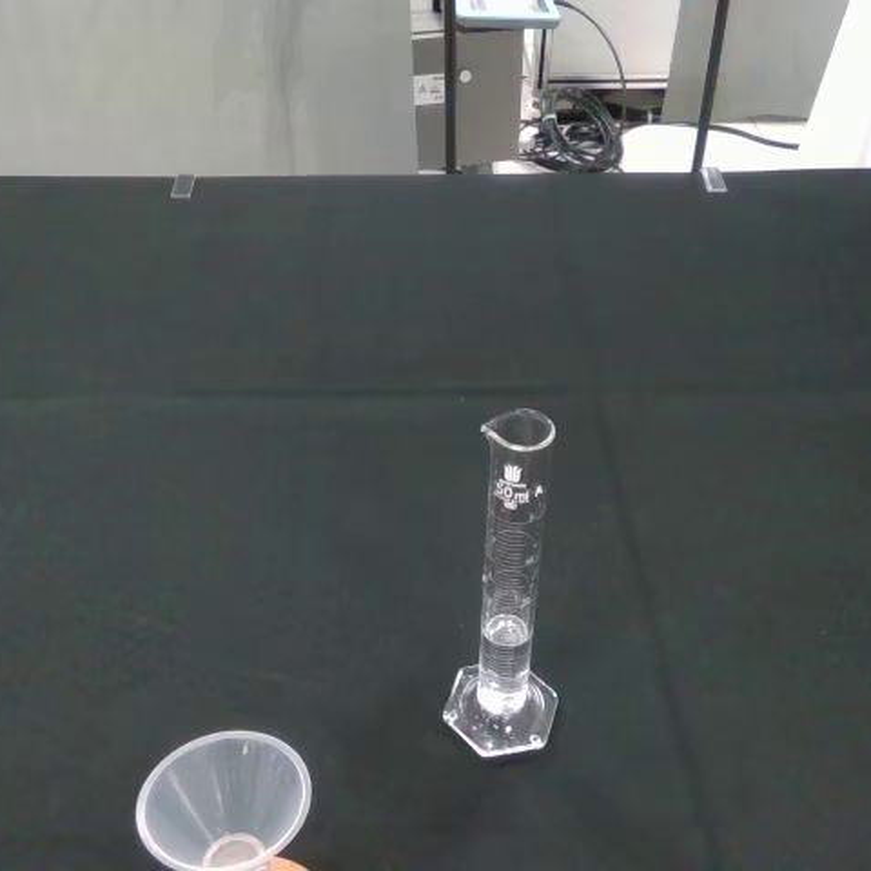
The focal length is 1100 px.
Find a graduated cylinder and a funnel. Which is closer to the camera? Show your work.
Graduated cylinder: pixel (510, 585), depth ≈ 51.8 cm
Funnel: pixel (227, 806), depth ≈ 43.3 cm
Depths: 43.3 < 51.8
Answer: funnel
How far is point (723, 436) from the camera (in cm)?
77.0
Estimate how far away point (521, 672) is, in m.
0.559
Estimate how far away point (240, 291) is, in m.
0.903
